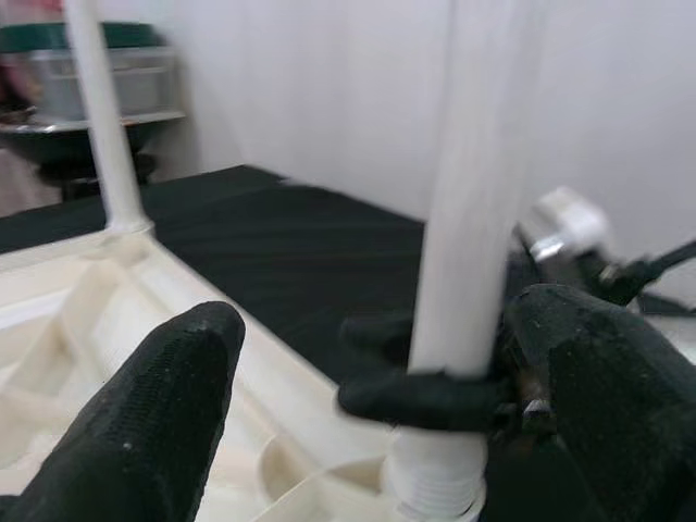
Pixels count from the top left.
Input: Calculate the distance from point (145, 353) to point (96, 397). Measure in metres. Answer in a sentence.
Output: That's roughly 0.010m.
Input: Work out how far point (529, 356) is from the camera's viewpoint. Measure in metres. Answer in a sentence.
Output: I'd estimate 0.093m.
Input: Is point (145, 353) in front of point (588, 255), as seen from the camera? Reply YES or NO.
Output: YES
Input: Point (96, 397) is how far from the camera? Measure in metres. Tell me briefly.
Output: Estimated at 0.067m.
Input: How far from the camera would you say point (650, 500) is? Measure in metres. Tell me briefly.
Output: Roughly 0.061m.
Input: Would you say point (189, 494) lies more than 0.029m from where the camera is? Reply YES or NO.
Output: YES
